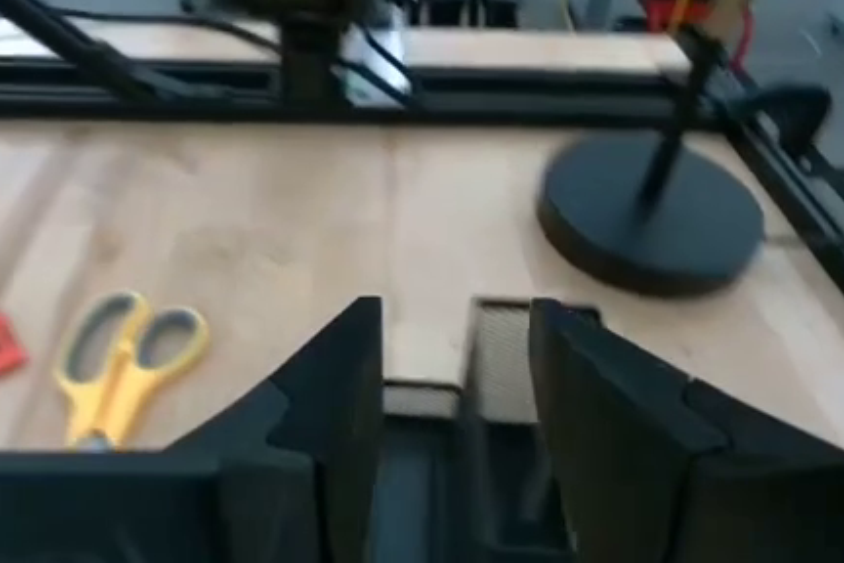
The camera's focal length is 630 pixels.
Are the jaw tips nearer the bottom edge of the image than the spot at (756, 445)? no
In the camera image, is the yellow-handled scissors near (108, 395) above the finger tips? no
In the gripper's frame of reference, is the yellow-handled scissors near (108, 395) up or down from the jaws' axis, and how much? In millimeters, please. down 146 mm
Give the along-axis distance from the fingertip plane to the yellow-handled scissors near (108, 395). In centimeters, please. 17.4 cm
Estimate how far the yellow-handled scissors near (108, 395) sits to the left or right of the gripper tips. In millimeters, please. left 158 mm
